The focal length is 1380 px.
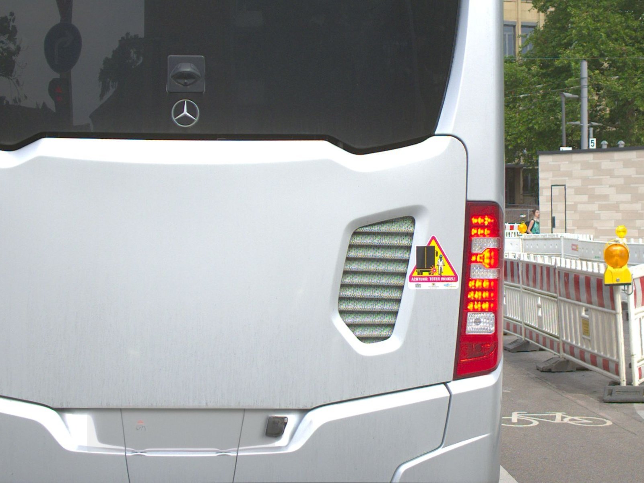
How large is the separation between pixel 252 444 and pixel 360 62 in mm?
1498

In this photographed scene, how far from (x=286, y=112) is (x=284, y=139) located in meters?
0.10

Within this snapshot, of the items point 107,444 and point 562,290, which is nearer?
point 107,444

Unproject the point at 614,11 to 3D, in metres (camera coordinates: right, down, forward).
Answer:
(15.74, -12.33, 74.36)

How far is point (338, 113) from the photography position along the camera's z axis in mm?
5206

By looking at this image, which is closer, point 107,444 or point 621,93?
point 107,444

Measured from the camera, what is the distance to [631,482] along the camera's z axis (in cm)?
795

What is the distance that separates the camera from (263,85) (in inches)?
203

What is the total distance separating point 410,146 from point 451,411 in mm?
1013

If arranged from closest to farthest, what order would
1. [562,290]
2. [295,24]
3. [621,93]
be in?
[295,24] → [562,290] → [621,93]

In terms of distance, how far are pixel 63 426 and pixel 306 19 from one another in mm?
1776

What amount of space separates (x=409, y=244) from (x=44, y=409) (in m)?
1.52

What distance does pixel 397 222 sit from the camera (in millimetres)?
5198

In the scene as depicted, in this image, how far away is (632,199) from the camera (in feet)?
97.3

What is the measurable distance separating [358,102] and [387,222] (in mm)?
463

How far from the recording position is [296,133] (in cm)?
518

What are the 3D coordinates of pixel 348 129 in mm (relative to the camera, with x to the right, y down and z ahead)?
(100, -424, 5222)

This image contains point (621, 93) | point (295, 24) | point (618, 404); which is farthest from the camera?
point (621, 93)

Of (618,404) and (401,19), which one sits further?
(618,404)

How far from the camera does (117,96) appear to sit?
5.21m

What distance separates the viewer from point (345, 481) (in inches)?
205

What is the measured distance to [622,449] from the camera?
913 centimetres

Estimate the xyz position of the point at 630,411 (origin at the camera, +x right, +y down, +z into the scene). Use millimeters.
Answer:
(2445, 1339, 10954)
